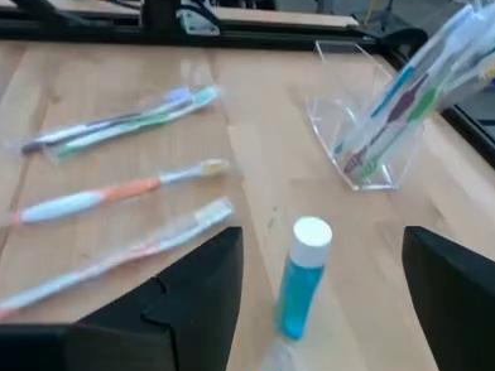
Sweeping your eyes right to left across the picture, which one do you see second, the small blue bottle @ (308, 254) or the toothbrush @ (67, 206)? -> the toothbrush
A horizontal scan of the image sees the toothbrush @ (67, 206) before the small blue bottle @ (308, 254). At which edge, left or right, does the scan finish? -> right
